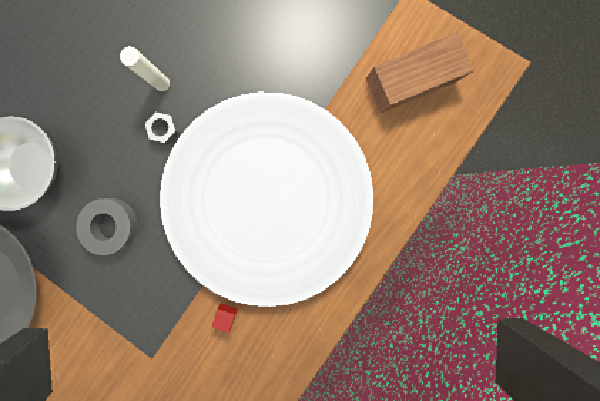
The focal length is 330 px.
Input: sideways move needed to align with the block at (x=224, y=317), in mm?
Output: left: 42 millimetres
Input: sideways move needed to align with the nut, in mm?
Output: left: 127 millimetres
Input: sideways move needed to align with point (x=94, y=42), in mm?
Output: left: 207 millimetres
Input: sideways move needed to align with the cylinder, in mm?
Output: left: 119 millimetres
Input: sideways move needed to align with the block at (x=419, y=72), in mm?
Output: right: 163 millimetres
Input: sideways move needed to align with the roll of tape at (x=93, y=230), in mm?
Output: left: 199 millimetres
